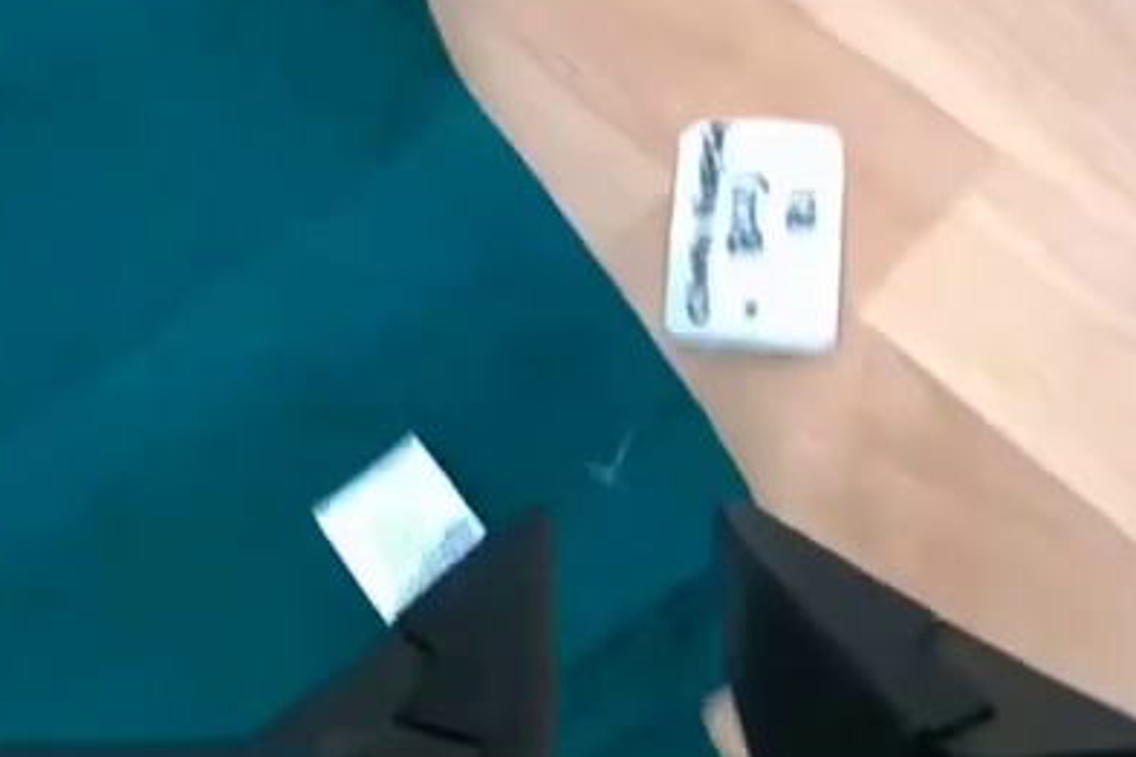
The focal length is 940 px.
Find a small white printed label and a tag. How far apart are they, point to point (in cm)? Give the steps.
Small white printed label: at (758, 235), depth ≈ 19.7 cm
Tag: at (400, 521), depth ≈ 19.3 cm
Offset across the image ≈ 9.5 cm
Depth offset = 19.7 - 19.3 = 0.4 cm
Total distance = sqrt(offset across the image^2 + depth offset^2) = sqrt(9.5^2 + 0.4^2) = 9.5 cm
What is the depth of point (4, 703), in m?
0.198
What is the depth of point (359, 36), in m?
0.225
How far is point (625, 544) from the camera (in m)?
0.184
